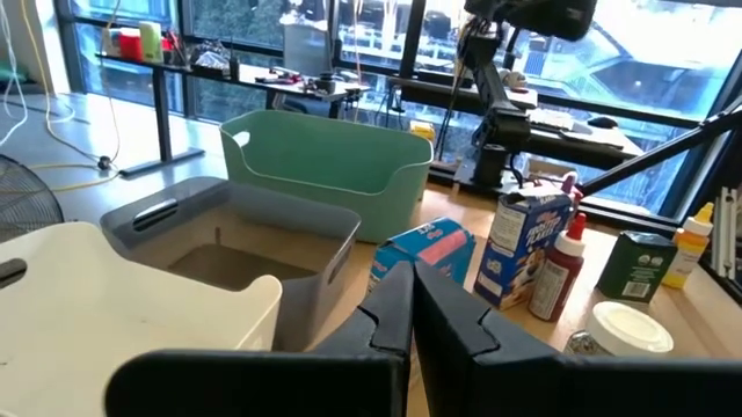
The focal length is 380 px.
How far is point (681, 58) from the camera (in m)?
2.776
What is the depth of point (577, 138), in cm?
108.0
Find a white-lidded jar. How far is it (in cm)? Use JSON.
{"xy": [622, 334], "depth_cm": 22.2}
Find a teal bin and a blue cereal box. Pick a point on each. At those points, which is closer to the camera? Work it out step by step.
Teal bin: at (351, 166), depth: about 61.1 cm
Blue cereal box: at (531, 214), depth: about 36.0 cm
Compare the depths: 36.0 < 61.1
Answer: blue cereal box
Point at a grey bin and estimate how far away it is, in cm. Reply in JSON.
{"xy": [223, 232], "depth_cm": 44.0}
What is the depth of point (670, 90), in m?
2.865
